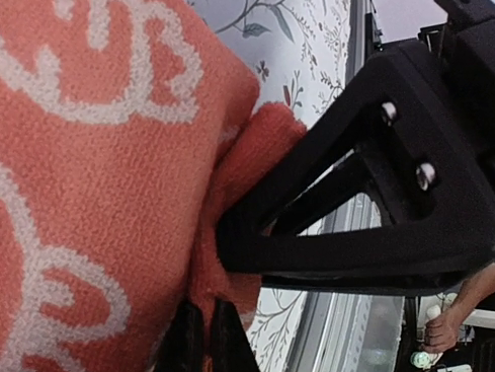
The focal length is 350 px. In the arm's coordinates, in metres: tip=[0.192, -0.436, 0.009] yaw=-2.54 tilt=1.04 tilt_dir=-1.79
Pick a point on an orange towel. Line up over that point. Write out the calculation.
Orange towel: at (72, 138)
Spot straight below the gripper: (206, 316)
Gap right in the image ≈ -0.045 m
Gap up in the image ≈ 0.047 m
Image right, in the arm's axes = (cos(yaw), sin(yaw)) = (cos(-2.54), sin(-2.54)) = (-0.824, -0.566)
Image up, in the arm's axes = (-sin(yaw), cos(yaw)) = (0.566, -0.824)
Move = gap right × image right + gap up × image up = -0.045 × (-0.824, -0.566) + 0.047 × (0.566, -0.824) = (0.064, -0.013) m
New position = tip + move = (0.192, -0.436) + (0.064, -0.013) = (0.256, -0.449) m
Distance to move = √(0.064² + (-0.013)²) = 0.065 m
Lined up to begin with (within 0.02 m)? 0.065 ≥ 0.02, so no
